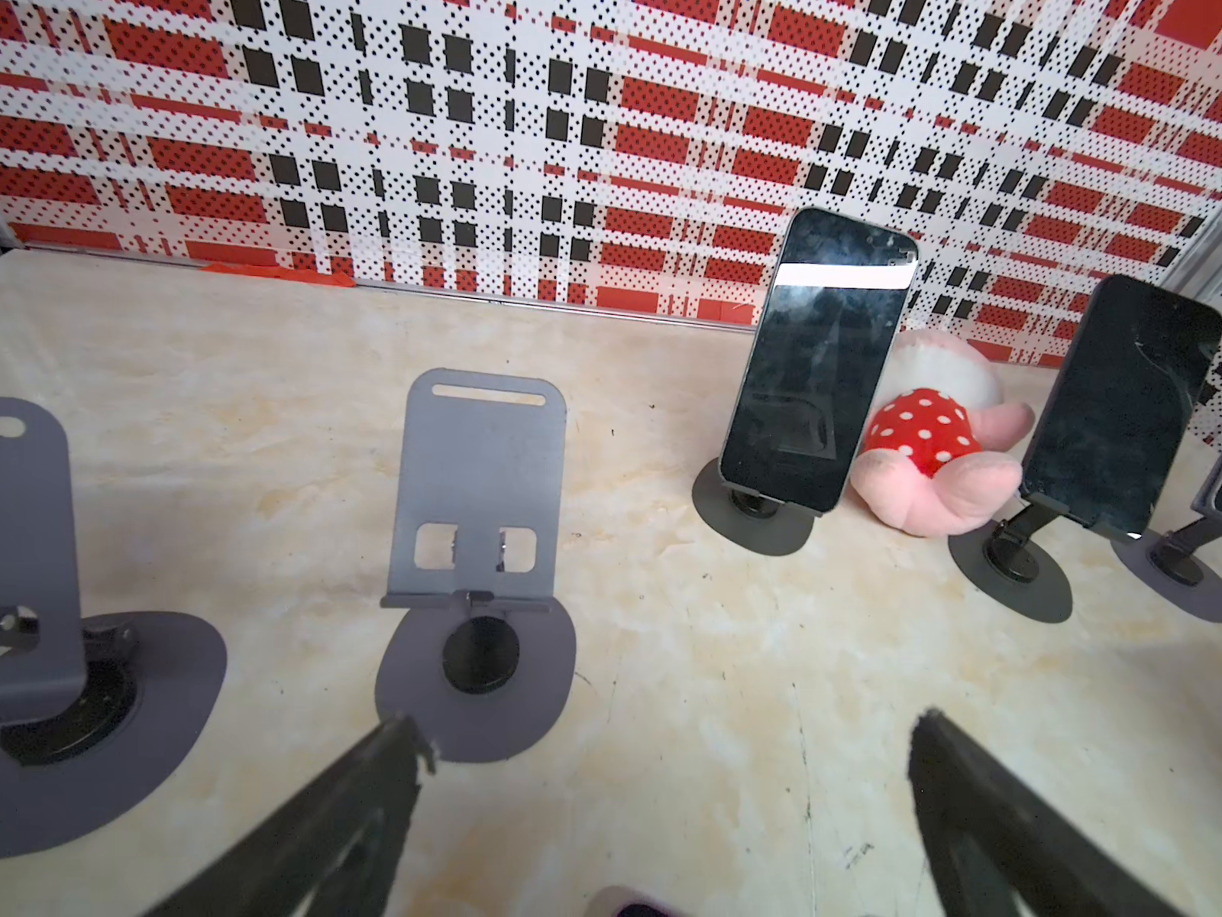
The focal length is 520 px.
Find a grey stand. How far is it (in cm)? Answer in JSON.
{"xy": [477, 663], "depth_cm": 22.9}
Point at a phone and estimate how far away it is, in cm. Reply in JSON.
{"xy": [848, 265], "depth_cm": 27.4}
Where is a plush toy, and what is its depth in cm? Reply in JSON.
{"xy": [930, 482], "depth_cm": 32.7}
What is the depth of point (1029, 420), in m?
0.344
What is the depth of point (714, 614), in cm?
28.1
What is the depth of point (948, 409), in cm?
36.1
